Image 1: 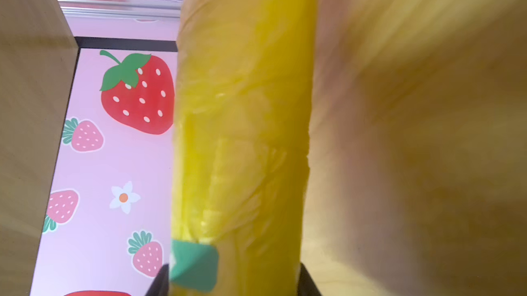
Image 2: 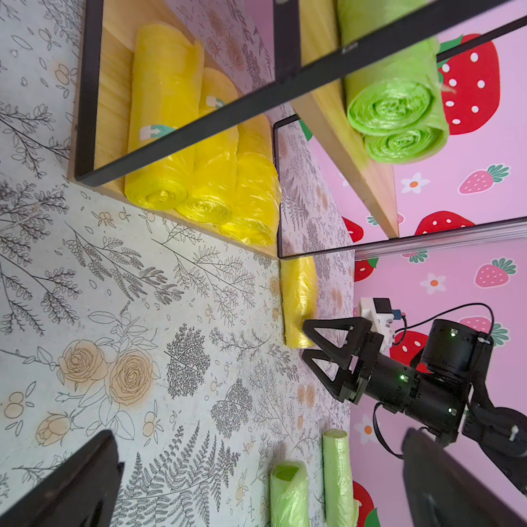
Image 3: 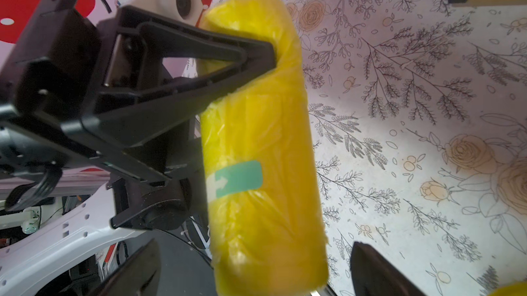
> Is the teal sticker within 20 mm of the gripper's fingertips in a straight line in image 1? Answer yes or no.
No.
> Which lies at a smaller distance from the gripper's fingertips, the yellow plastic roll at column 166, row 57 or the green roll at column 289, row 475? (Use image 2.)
The yellow plastic roll.
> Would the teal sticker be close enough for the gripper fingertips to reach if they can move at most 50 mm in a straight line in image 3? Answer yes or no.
Yes.
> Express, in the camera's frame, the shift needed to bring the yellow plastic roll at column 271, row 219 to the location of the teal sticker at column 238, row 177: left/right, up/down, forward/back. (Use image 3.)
Left: 15 mm / up: 16 mm / forward: 5 mm.
